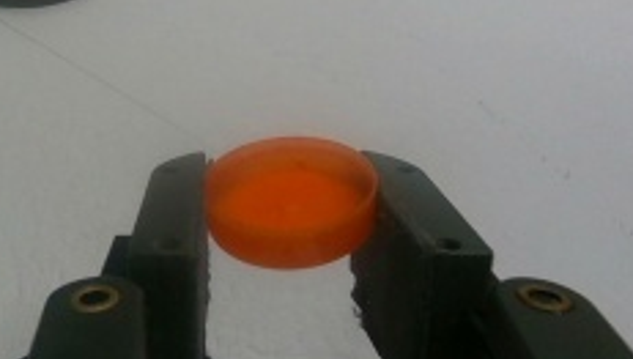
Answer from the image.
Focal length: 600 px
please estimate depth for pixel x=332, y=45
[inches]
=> Somewhere near 10 inches.
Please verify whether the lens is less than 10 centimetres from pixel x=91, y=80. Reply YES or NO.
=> NO
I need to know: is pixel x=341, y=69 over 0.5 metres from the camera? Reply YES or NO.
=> NO
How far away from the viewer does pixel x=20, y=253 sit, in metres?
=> Roughly 0.16 metres from the viewpoint.
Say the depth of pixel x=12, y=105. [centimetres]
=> It's about 19 centimetres away.
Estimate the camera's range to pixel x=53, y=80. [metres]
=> Close to 0.20 metres.
